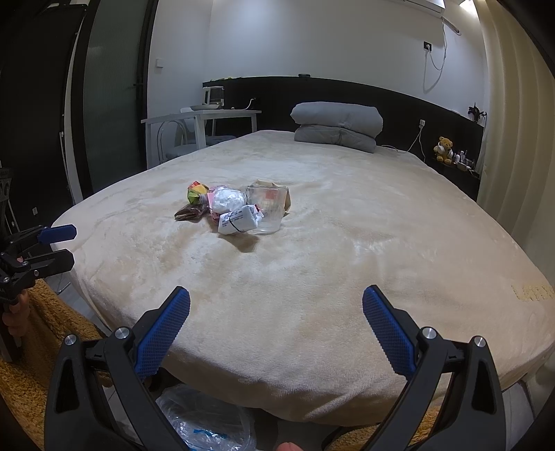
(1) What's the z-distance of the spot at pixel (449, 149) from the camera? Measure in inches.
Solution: 54.2 inches.
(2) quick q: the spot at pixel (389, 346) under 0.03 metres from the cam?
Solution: No.
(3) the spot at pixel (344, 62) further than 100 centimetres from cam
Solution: Yes.
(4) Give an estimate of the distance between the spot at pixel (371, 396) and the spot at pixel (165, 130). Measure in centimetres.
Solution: 191.8 centimetres.
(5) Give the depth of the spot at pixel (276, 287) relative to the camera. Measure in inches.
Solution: 10.6 inches.
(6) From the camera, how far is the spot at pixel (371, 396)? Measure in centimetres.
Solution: 16.5 centimetres.
